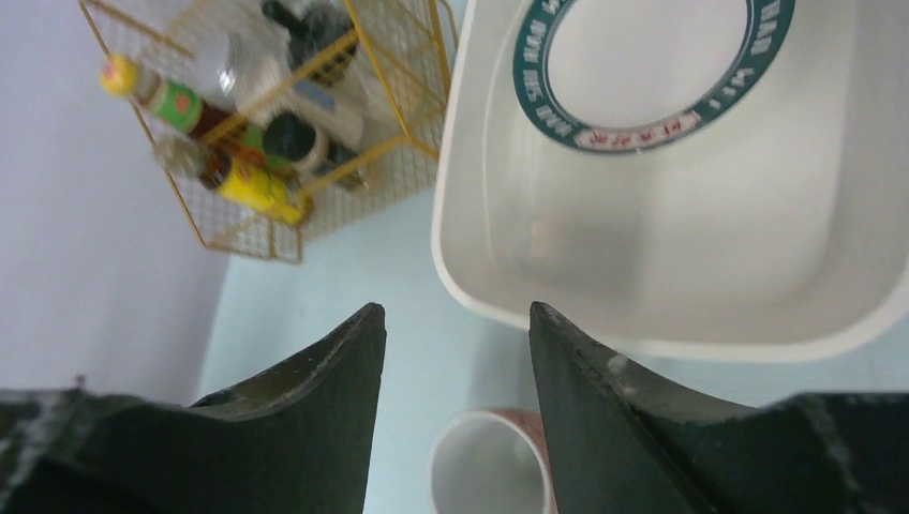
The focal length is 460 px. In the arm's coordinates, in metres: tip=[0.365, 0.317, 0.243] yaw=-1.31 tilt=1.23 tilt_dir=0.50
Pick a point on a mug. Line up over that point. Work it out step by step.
Mug: at (490, 479)
Spot straight below the gripper: (630, 352)
Gap right in the image: about -0.089 m
Gap up in the image: about -0.084 m
Image right, in the arm's axes = (cos(yaw), sin(yaw)) = (cos(-1.31), sin(-1.31)) = (0.258, -0.966)
Image up, in the arm's axes = (-sin(yaw), cos(yaw)) = (0.966, 0.258)
Move = gap right * image right + gap up * image up = -0.089 * (0.258, -0.966) + (-0.084) * (0.966, 0.258) = (-0.104, 0.064) m
Target = tip + move = (0.365, 0.317) + (-0.104, 0.064) = (0.261, 0.381) m
Distance to move = sqrt((-0.104)^2 + 0.064^2) = 0.122 m
Lined up before moving (within 0.02 m)? 0.122 >= 0.02, so no
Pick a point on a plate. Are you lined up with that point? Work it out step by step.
Plate: at (636, 69)
Spot straight below the gripper: (630, 352)
Gap right in the image: about 0.030 m
Gap up in the image: about 0.214 m
Image right, in the arm's axes = (cos(yaw), sin(yaw)) = (cos(-1.31), sin(-1.31)) = (0.258, -0.966)
Image up, in the arm's axes = (-sin(yaw), cos(yaw)) = (0.966, 0.258)
Move = gap right * image right + gap up * image up = 0.030 * (0.258, -0.966) + 0.214 * (0.966, 0.258) = (0.214, 0.026) m
Target = tip + move = (0.365, 0.317) + (0.214, 0.026) = (0.579, 0.343) m
Distance to move = sqrt(0.214^2 + 0.026^2) = 0.216 m
Lined up (within 0.02 m)? 0.216 >= 0.02, so no
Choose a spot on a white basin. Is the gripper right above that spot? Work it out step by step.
White basin: at (714, 248)
Spot straight below the gripper: (630, 352)
Gap right in the image: about 0.062 m
Gap up in the image: about 0.066 m
Image right, in the arm's axes = (cos(yaw), sin(yaw)) = (cos(-1.31), sin(-1.31)) = (0.258, -0.966)
Image up, in the arm's axes = (-sin(yaw), cos(yaw)) = (0.966, 0.258)
Move = gap right * image right + gap up * image up = 0.062 * (0.258, -0.966) + 0.066 * (0.966, 0.258) = (0.080, -0.043) m
Target = tip + move = (0.365, 0.317) + (0.080, -0.043) = (0.445, 0.274) m
Distance to move = sqrt(0.080^2 + (-0.043)^2) = 0.091 m
Lined up (within 0.02 m)? 0.091 >= 0.02, so no
